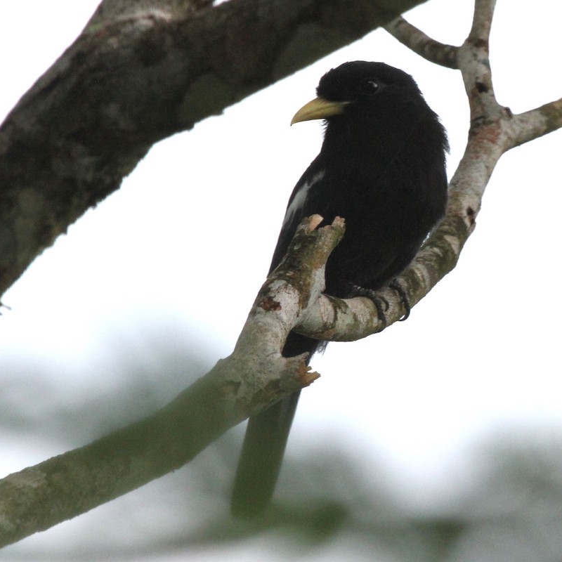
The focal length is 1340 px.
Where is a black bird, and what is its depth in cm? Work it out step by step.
Location: (372, 209)
Opposite edges: (251, 515), (403, 74)
Apparent span = √((403 - 251)² + (515 - 74)²) = 466 px
Physical span ≈ 20.5 cm
Distance = focal length × physical span / apparent span = 1340 × 20.5 / 466 = 58.9 cm
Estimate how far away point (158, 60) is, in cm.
35.1
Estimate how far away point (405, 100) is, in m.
0.624
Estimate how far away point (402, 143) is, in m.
0.595
